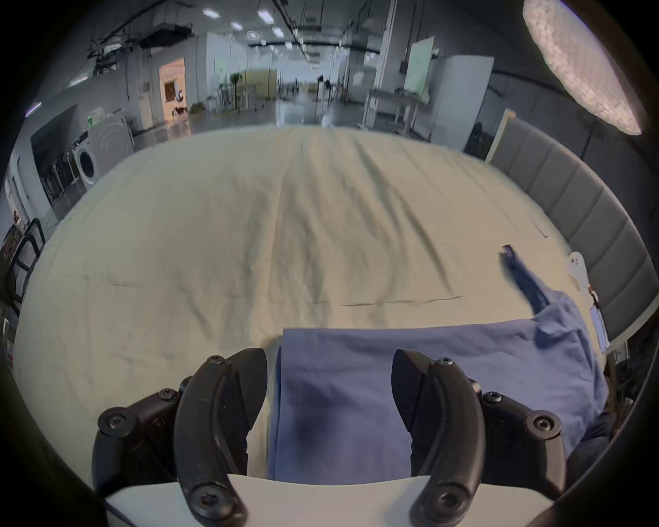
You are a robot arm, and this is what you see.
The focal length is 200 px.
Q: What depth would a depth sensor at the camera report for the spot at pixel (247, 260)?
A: Approx. 19 cm
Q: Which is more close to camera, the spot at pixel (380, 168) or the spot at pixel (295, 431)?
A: The spot at pixel (295, 431)
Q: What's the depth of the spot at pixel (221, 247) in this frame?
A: Approx. 20 cm
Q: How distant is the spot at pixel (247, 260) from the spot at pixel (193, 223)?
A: Approx. 12 cm
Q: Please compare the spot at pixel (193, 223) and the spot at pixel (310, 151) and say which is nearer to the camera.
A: The spot at pixel (193, 223)
